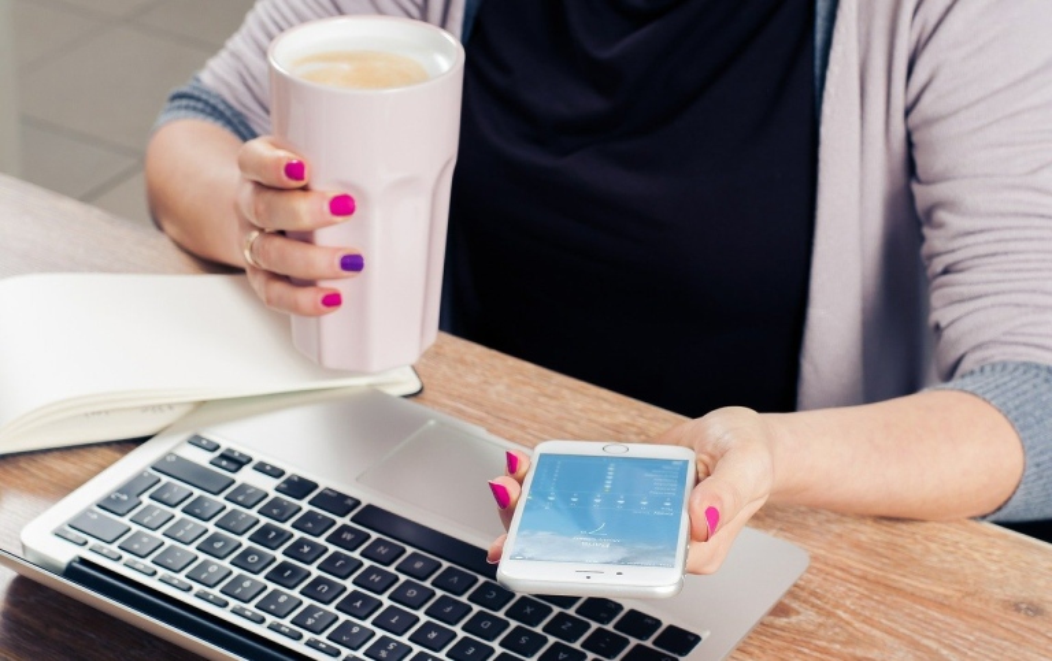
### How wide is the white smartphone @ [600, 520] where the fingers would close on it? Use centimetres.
Best guess: 6.5 centimetres.

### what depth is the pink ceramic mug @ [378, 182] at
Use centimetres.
Its depth is about 87.1 centimetres.

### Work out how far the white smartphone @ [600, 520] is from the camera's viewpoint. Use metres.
Roughly 0.813 metres from the viewpoint.

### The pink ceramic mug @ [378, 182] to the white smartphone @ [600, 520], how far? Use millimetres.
176 millimetres or so.

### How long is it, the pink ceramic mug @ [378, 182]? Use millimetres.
154 millimetres.

